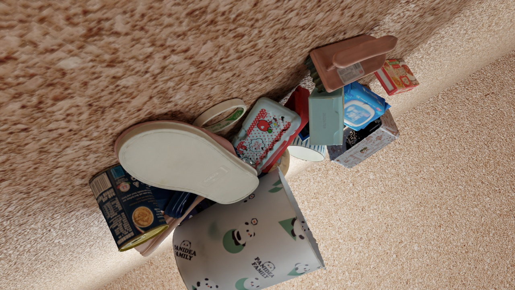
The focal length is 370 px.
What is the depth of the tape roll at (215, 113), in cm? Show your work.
Edge pixels: (197, 126), (242, 100)
Actual size across the line of sight: about 7.8 cm
Size in pixels = sqrt((242 - 197)^2 + (126 - 100)^2) = 52 px
Depth = focal length * actual size / size in pixels = 370 * 7.8 / 52 = 55.5 cm
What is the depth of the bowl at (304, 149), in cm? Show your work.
Edge pixels: (290, 144), (325, 155)
Actual size across the line of sight: about 10.6 cm
Size in pixels = sqrt((325 - 290)^2 + (155 - 144)^2) = 37 px
Depth = focal length * actual size / size in pixels = 370 * 10.6 / 37 = 106.0 cm
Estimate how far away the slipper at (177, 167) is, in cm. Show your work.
Edge pixels: (115, 142), (258, 179)
Actual size across the line of sight: about 21.7 cm
Size in pixels = sqrt((258 - 115)^2 + (179 - 142)^2) = 148 px
Depth = focal length * actual size / size in pixels = 370 * 21.7 / 148 = 54.2 cm
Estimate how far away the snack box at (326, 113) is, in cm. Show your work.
Edge pixels: (326, 91), (326, 145)
Actual size across the line of sight: about 8.9 cm
Size in pixels = 145 - 91 = 54 px
Depth = focal length * actual size / size in pixels = 370 * 8.9 / 54 = 61.0 cm
